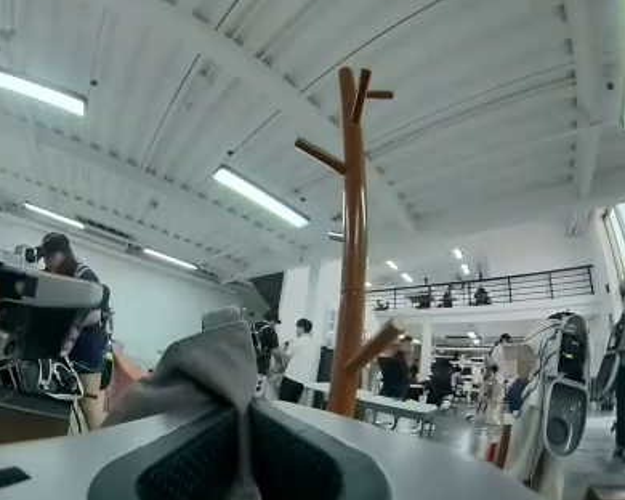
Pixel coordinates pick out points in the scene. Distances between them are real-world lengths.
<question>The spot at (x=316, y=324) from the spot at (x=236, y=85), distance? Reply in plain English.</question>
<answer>Roughly 303 cm.</answer>
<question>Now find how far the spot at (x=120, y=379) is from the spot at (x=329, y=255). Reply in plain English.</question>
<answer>Around 309 cm.</answer>
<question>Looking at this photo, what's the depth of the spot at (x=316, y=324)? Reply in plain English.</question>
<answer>Approximately 346 cm.</answer>
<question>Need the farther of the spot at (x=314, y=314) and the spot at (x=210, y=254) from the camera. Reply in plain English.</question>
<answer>The spot at (x=210, y=254), by depth.</answer>
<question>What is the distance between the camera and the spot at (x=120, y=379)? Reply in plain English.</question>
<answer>That's 142 cm.</answer>
